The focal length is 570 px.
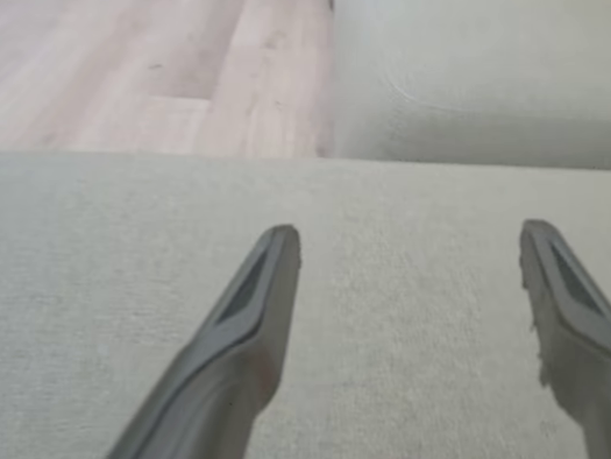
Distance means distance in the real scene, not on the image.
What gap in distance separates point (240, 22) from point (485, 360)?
1.539m

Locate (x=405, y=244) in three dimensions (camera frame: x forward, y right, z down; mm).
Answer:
(362, 64, 9)

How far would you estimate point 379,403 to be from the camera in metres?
0.271

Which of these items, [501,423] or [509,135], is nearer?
[501,423]

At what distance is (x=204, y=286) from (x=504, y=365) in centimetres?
16.9

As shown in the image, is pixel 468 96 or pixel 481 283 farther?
pixel 468 96

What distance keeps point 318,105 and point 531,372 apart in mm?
1077

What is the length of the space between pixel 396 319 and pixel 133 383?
5.19 inches

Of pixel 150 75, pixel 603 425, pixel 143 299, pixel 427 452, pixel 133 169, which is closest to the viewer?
pixel 603 425

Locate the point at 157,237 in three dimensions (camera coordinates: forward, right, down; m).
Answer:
(0.370, -0.088, 0.004)

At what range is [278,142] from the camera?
1.166 metres

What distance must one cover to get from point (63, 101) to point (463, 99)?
35.93 inches

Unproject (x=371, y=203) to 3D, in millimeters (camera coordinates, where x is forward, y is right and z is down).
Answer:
(402, 47, -19)

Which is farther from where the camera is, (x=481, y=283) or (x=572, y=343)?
(x=481, y=283)

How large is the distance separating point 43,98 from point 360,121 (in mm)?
825

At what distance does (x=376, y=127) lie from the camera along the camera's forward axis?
2.172 feet

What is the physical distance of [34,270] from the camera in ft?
1.141

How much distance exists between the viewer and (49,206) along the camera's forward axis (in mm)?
398

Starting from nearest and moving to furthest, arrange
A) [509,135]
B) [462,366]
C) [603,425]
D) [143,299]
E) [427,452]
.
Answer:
1. [603,425]
2. [427,452]
3. [462,366]
4. [143,299]
5. [509,135]

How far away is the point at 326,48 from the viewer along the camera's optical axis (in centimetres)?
155.4

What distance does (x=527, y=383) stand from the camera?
0.905 feet

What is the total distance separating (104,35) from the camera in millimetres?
1512

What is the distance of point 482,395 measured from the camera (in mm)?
272
